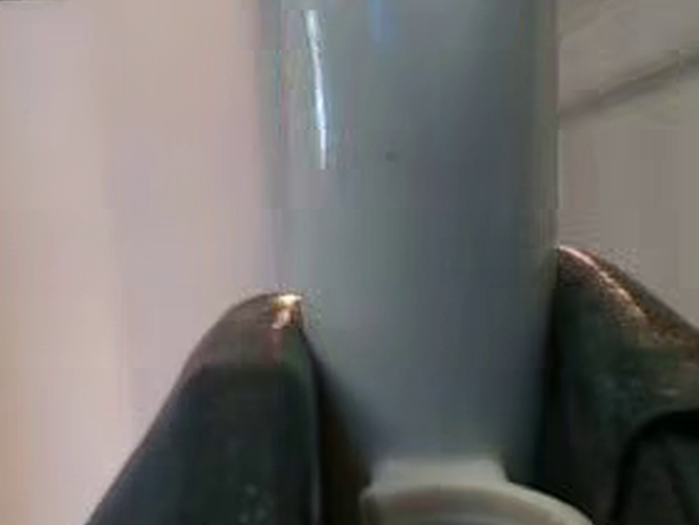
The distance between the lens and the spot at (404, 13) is 3 inches.
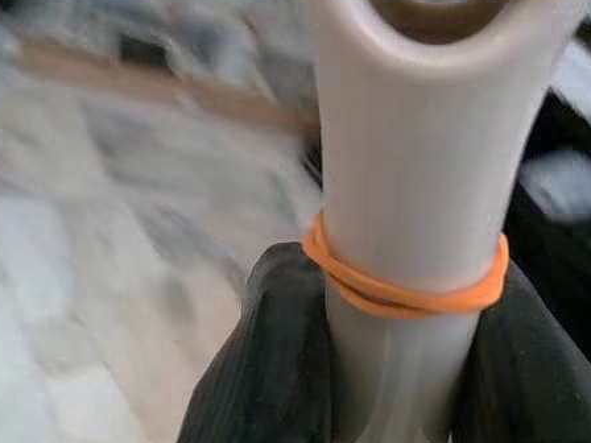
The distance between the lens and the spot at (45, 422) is 35 inches.
